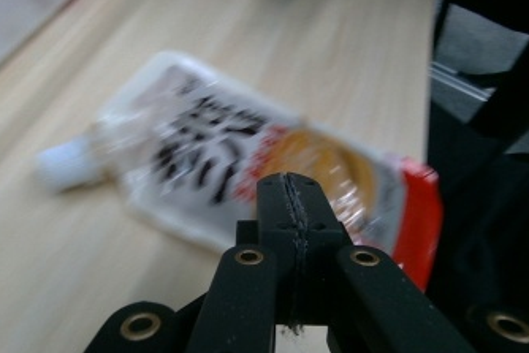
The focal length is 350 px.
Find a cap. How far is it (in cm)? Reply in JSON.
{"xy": [68, 168], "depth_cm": 13.9}
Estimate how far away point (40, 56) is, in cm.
17.2
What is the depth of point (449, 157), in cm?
29.5
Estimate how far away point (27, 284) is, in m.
0.13
